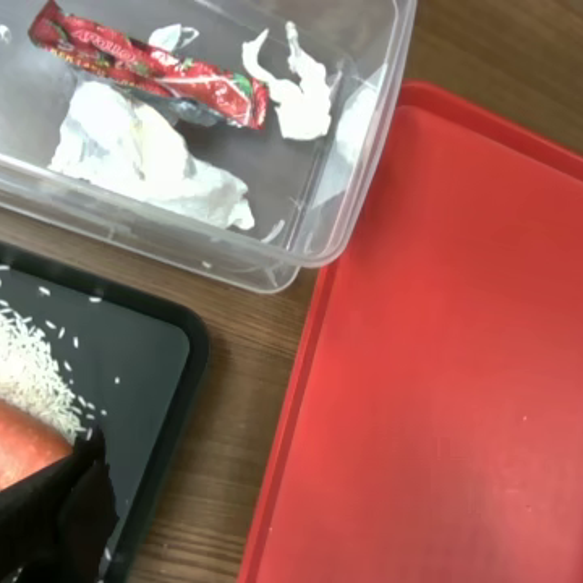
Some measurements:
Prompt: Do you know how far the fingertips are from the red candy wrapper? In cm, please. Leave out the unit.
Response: 30.0

